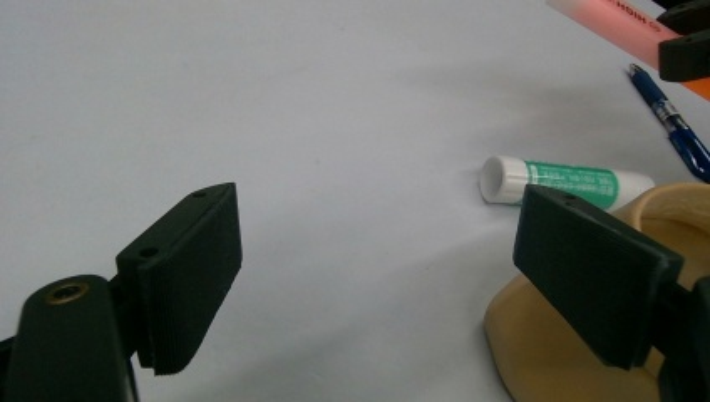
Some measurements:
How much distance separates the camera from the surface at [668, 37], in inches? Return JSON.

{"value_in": 7.7}

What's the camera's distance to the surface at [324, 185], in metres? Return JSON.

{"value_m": 0.187}

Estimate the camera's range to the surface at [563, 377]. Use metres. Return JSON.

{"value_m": 0.117}

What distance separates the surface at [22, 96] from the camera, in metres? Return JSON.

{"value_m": 0.179}

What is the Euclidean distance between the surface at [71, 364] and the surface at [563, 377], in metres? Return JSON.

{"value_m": 0.131}

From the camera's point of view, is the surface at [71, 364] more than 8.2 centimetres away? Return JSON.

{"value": false}

